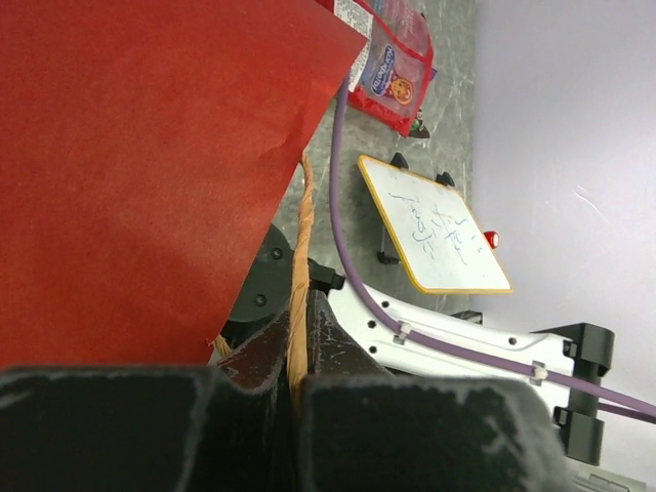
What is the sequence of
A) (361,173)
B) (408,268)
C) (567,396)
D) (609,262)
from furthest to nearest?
(609,262), (361,173), (408,268), (567,396)

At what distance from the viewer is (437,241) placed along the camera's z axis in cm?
56.4

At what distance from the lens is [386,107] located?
0.549m

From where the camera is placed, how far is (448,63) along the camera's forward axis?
0.767 meters

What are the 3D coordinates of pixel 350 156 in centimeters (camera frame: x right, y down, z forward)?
(3.3, -13.2, 57.1)

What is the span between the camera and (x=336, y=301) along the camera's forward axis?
29.7cm

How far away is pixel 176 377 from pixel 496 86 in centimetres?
98.0

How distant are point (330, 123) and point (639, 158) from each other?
0.557 m

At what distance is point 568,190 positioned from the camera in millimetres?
766

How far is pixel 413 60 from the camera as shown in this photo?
1.856 feet

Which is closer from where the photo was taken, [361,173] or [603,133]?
[361,173]

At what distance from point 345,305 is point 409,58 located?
421 mm

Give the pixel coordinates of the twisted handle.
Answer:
[299,257]

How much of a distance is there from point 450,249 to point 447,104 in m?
0.338

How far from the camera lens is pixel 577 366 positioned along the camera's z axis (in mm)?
290

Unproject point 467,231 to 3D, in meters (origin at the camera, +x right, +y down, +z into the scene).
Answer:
(0.235, -0.030, 0.668)

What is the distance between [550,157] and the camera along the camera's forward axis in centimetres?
78.7

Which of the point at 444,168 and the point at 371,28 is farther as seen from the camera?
the point at 444,168
